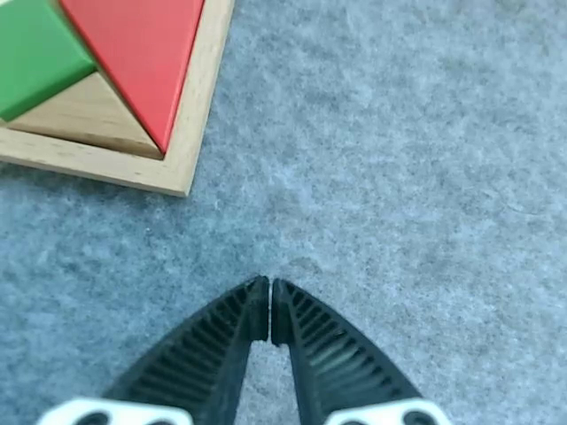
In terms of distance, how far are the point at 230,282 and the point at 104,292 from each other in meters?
0.041

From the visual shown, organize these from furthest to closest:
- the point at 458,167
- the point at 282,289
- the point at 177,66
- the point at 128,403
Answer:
the point at 458,167 → the point at 177,66 → the point at 282,289 → the point at 128,403

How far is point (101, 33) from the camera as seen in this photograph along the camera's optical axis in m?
0.138

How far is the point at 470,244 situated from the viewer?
155 millimetres

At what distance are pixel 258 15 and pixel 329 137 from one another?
0.058m

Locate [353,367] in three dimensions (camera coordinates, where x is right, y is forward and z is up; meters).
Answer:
(0.013, 0.087, -0.034)

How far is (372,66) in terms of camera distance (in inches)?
6.49

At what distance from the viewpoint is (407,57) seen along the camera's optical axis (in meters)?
0.168

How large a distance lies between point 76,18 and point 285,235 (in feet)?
0.343

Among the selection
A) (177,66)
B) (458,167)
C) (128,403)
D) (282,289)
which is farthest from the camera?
(458,167)

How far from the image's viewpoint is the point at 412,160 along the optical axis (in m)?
0.158

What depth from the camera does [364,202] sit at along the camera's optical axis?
0.152 metres

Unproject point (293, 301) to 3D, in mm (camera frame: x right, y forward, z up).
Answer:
(0, 113, -25)

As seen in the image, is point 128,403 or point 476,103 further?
point 476,103

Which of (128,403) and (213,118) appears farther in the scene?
(213,118)

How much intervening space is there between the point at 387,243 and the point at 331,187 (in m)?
0.030

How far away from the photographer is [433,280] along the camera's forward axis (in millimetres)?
150

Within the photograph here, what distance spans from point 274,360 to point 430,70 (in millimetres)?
131

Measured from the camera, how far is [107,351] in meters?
0.129

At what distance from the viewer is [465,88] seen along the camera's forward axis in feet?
0.554

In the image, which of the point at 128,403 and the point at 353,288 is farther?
the point at 353,288

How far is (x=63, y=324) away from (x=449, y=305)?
13.3 centimetres

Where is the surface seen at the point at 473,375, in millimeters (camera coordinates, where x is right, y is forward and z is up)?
(65, 145, -59)
